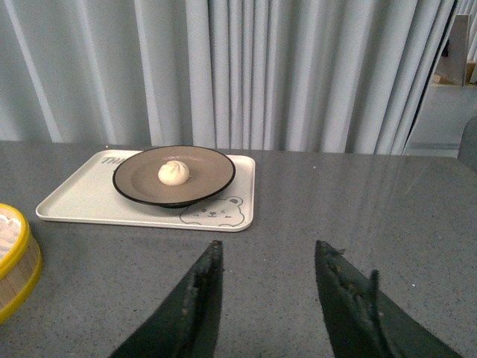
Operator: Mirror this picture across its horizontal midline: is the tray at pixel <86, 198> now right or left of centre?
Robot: left
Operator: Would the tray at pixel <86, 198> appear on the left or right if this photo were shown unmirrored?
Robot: left
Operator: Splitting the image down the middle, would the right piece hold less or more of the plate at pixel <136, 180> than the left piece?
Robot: less
